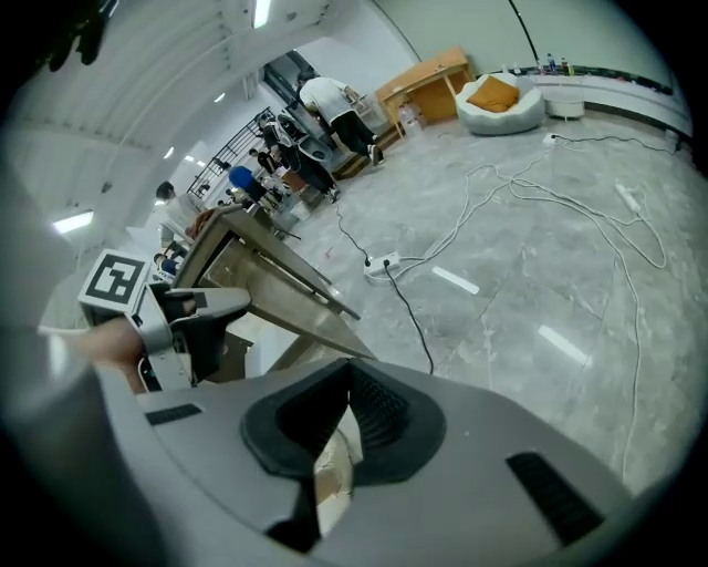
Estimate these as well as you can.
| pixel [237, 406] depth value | 1.7 inches |
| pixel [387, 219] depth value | 47.9 inches |
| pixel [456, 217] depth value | 32.6 inches |
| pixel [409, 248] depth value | 36.3 inches |
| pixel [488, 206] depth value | 28.5 inches |
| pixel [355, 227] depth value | 57.1 inches |
